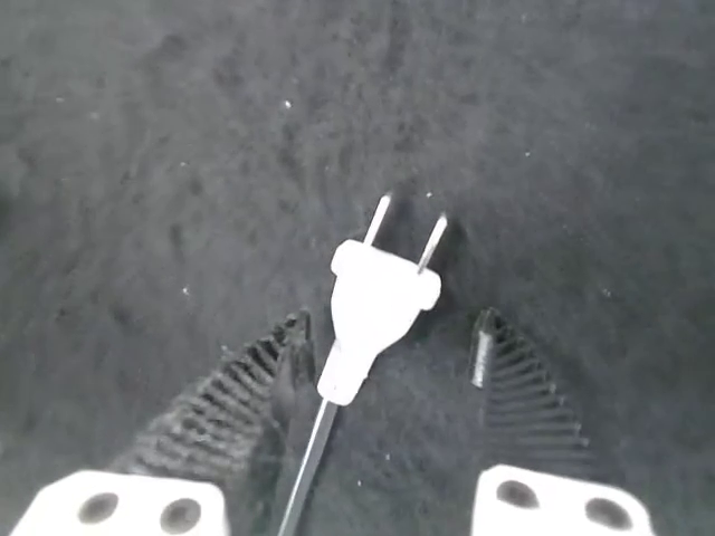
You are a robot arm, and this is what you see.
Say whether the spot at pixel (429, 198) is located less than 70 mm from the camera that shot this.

No.

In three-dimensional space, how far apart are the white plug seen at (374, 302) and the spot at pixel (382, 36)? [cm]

5.9 cm.

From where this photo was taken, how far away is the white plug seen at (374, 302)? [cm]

11.9 cm.

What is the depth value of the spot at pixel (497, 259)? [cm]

11.8 cm.

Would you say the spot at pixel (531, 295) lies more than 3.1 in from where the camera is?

Yes.

